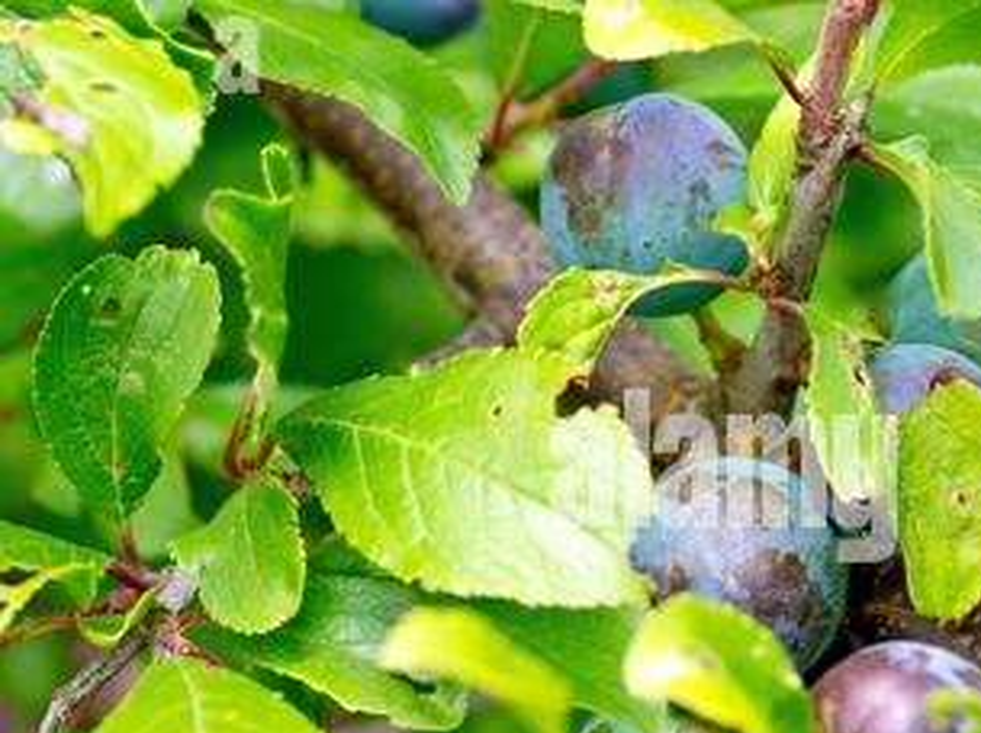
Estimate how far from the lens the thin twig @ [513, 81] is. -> 24.8 cm
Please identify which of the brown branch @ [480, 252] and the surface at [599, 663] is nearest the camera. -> the surface at [599, 663]
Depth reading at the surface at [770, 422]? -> 20.9 cm
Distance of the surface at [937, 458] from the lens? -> 19.7 cm
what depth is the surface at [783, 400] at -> 21.1 cm
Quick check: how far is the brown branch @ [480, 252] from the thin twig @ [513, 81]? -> 1.3 cm
